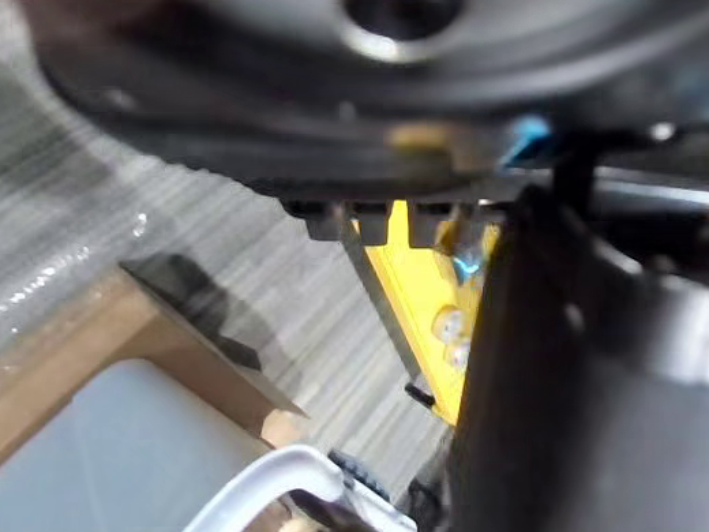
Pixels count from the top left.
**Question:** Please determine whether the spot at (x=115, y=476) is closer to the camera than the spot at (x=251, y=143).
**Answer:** no

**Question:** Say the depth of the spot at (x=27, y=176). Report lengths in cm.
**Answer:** 62.2 centimetres

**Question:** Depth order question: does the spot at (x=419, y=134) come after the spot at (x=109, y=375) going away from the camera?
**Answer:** no

